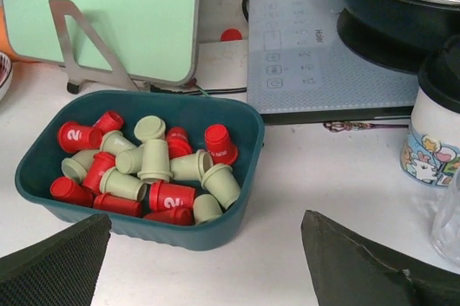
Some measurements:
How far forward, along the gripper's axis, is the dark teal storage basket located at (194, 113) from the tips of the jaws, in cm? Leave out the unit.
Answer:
22.6
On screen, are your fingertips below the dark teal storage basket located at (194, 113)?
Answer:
yes
